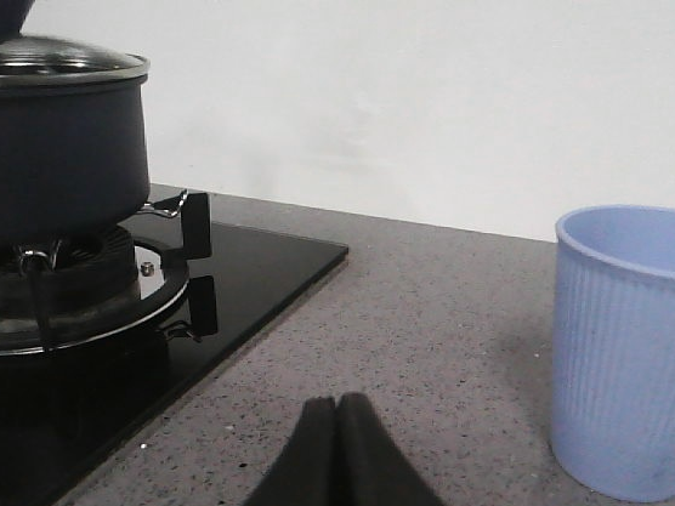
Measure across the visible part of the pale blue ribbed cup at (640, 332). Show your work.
Physical span ≈ 12.4 cm
Opposite edges: (636, 500), (644, 206)
Span in pixels = sqrt((644 - 636)^2 + (500 - 206)^2) = 294 px
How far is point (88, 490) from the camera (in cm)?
25.1
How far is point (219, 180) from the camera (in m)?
0.640
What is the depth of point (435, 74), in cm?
52.1
